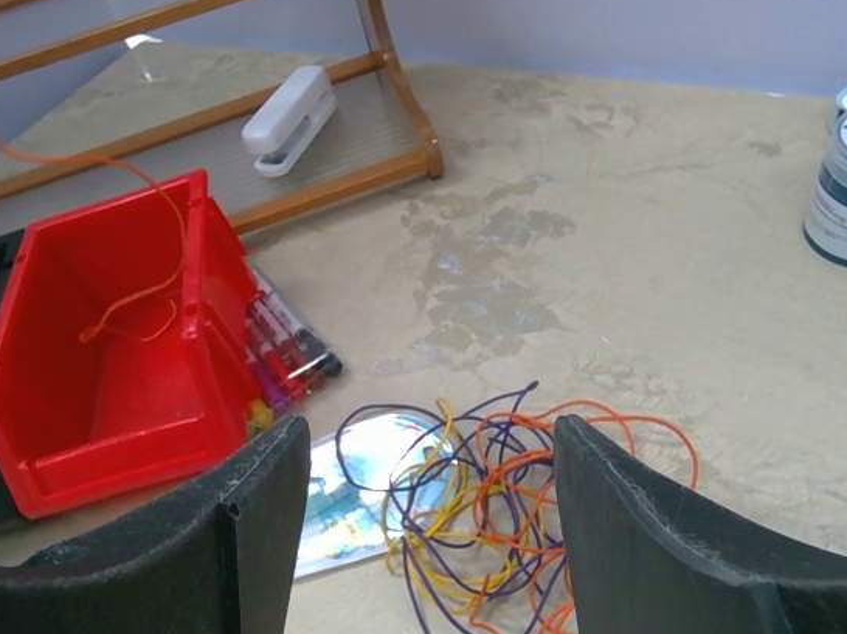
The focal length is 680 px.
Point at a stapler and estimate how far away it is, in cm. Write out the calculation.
Location: (281, 130)
Edge pixels: (267, 99), (312, 139)
Size in the image = sqrt((312 - 267)^2 + (139 - 99)^2) = 60 px
Real size: about 4.5 cm
Distance = focal length * real size / size in the image = 680 * 4.5 / 60 = 51.0 cm
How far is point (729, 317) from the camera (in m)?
0.385
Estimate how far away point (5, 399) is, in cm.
33.9
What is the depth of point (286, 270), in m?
0.482
